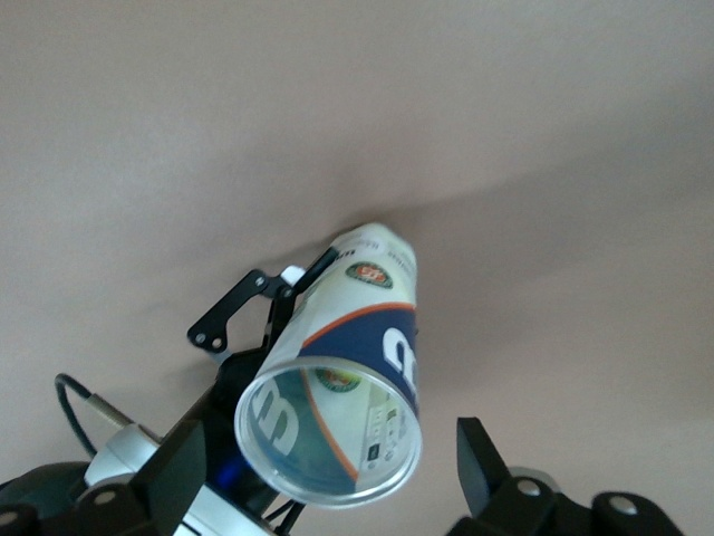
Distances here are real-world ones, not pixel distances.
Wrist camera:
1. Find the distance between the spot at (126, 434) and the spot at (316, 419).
93 millimetres.
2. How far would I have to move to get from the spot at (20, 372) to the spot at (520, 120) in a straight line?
542 millimetres.
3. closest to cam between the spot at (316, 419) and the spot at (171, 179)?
The spot at (316, 419).
